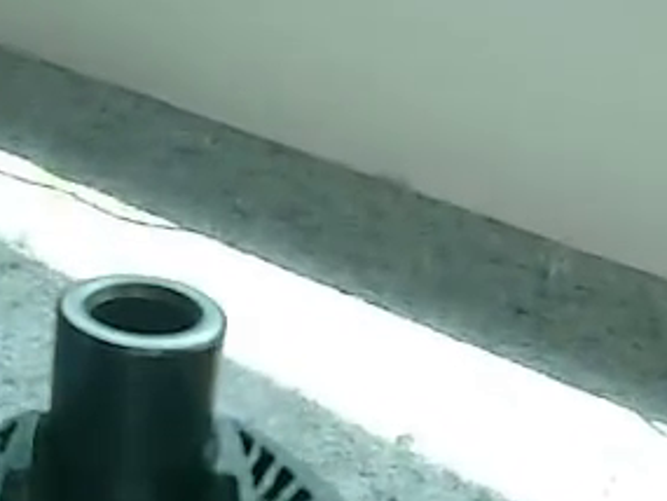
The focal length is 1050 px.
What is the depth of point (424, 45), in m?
0.482
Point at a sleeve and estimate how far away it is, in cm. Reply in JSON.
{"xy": [132, 429], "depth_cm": 11.4}
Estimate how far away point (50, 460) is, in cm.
12.0
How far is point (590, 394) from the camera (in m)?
0.378
